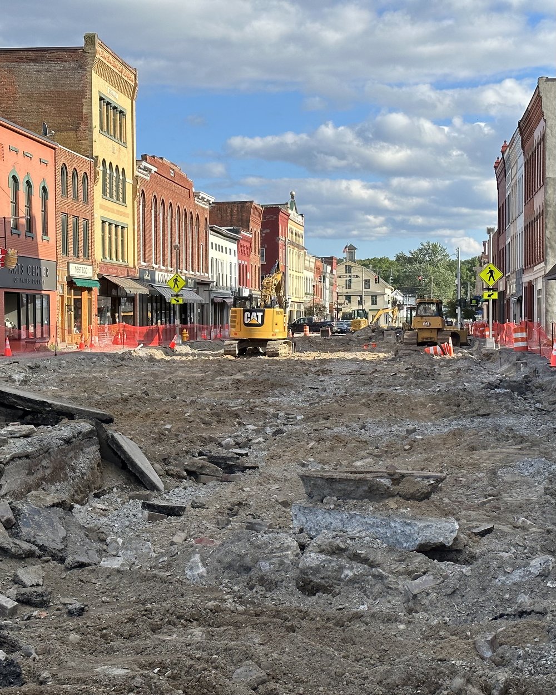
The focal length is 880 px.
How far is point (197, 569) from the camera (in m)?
7.18
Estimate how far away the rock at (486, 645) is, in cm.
546.1
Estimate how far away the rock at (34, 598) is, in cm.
655.9
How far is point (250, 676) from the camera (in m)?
5.12
